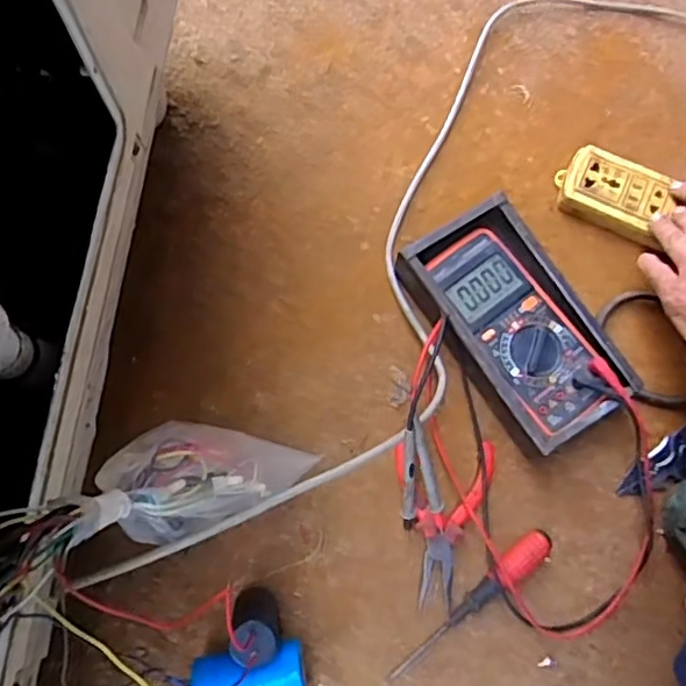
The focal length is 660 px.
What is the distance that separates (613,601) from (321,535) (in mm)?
250

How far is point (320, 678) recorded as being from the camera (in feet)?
1.74

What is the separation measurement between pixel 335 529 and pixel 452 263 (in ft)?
0.83

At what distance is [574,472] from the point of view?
581 mm

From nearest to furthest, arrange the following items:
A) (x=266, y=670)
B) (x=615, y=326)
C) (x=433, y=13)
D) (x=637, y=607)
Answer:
1. (x=266, y=670)
2. (x=637, y=607)
3. (x=615, y=326)
4. (x=433, y=13)

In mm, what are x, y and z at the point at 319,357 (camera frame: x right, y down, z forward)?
(-22, 13, 597)

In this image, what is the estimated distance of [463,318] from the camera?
0.56m

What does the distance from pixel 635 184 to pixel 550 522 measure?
324mm

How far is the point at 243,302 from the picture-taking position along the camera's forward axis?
1.987ft

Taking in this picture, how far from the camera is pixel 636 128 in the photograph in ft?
2.22

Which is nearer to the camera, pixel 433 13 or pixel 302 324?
pixel 302 324

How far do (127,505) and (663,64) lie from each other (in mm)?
687

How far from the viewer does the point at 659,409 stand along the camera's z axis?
59.1 cm

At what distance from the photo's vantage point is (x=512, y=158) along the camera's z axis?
0.66m

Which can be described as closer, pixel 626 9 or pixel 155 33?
pixel 155 33

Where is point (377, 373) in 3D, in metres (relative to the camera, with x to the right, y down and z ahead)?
(0.031, 0.028, 0.591)

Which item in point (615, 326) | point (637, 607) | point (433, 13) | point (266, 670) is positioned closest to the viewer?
point (266, 670)

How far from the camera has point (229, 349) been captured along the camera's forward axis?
595mm

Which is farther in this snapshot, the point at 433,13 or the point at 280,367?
the point at 433,13

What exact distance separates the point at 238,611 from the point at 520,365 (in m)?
0.31

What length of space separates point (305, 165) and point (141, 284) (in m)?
0.20

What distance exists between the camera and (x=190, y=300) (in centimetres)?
60.1

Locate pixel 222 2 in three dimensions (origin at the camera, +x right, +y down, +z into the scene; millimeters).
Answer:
(-127, -360, 693)
